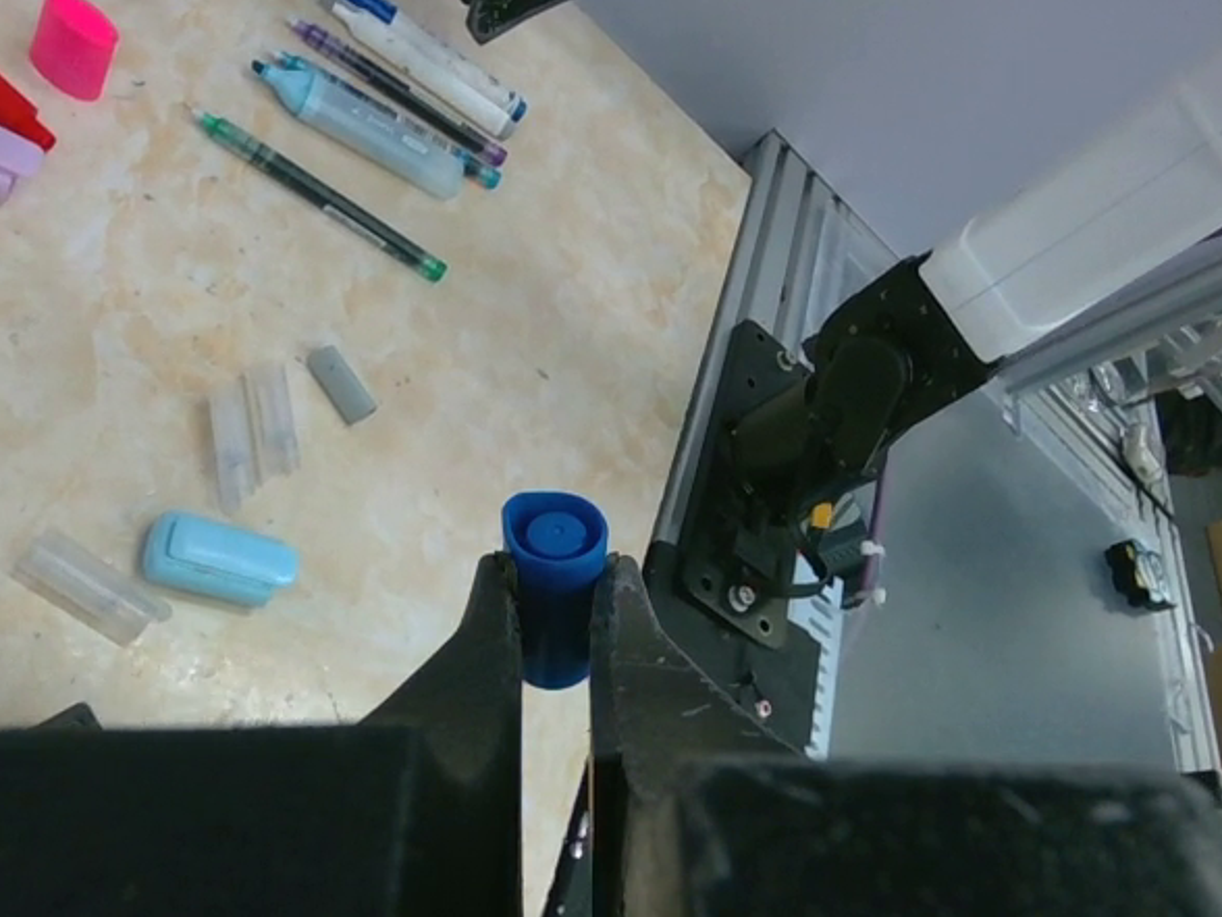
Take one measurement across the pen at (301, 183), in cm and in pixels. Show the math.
Real size ≈ 11.9 cm
Opposite edges: (192, 112), (441, 274)
Size in pixels = √((441 − 192)² + (274 − 112)²) = 297 px
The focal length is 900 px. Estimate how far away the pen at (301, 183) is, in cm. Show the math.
Distance = focal length × real size / size in pixels = 900 × 11.9 / 297 = 36.1 cm
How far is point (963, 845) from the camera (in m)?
0.032
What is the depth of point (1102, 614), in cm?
71.1
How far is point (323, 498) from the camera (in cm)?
33.5
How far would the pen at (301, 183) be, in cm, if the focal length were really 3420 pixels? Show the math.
Distance = focal length × real size / size in pixels = 3420 × 11.9 / 297 = 137.0 cm
